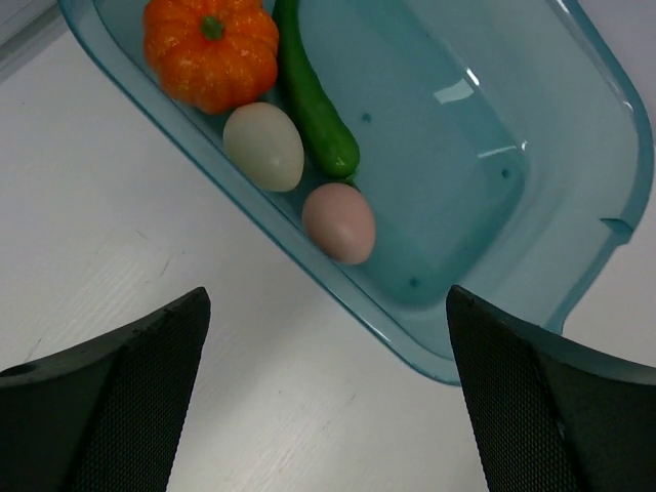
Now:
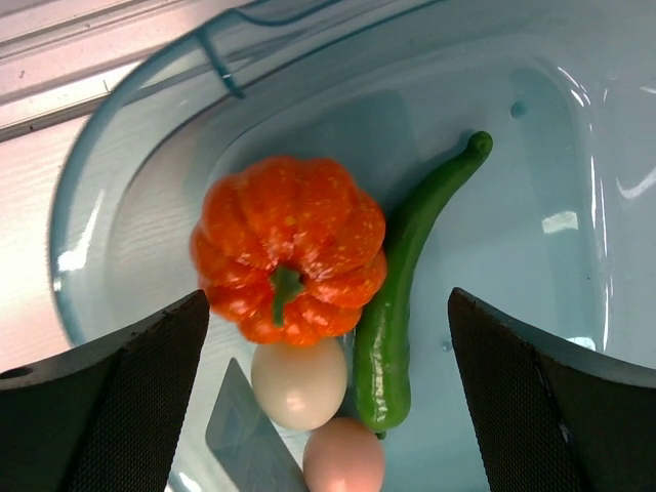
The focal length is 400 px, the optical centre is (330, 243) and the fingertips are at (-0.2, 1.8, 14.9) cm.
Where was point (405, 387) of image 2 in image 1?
[345, 132]
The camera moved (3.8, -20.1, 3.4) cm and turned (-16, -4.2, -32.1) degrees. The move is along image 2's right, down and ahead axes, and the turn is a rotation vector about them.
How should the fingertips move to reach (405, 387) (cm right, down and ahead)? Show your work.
Match in image 1: (345, 132)
Lens distortion: small
Corrected for the turn = (345, 132) rotated by (16, 4.2, 32.1) degrees = (474, 41)
Disparity in y = 41 − 387 = -346 px
Pixels from centre = 41 − 243 = -202 px
Depth = (focal length × move down − pixels from centre × move ahead) ÷ disparity = (400 × (-20.1) − (-202) × 3.4) ÷ (-346) = (-8040 − (-686.8)) ÷ (-346) = -7353.2 ÷ (-346) = 21.3 cm
Right of the camera = (x − centre x) × depth ÷ focal length = (405 − 330) × 21.3 ÷ 400 = 4.0 cm
Down from the camera = (y − centre y) × depth ÷ focal length = (387 − 243) × 21.3 ÷ 400 = 7.7 cm
Offset = (right, down, depth) − fingertips = (4.0, 7.7, 21.3) − (-0.2, 1.8, 14.9) = (4.2, 5.9, 6.4) cm
Between the fingers? no
